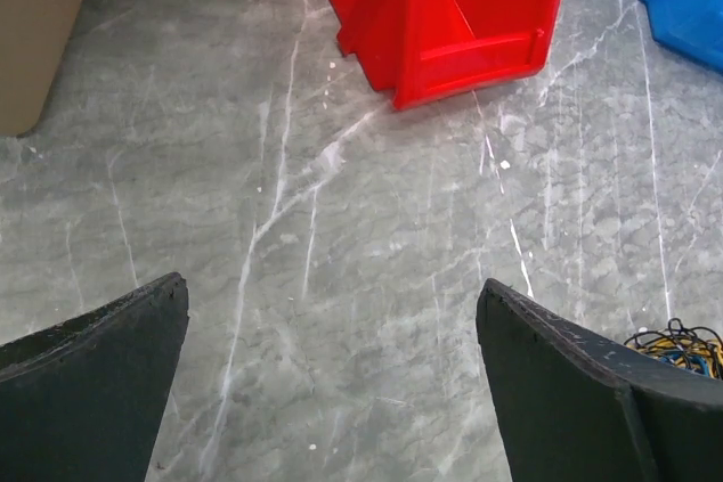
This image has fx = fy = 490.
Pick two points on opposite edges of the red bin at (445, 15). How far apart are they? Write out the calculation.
True span: about 13.2 cm
Edges: (340, 31), (552, 31)
Span in the image = 552 - 340 = 212 px
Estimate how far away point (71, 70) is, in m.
0.235
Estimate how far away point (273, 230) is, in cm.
24.8
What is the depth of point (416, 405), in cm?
24.8
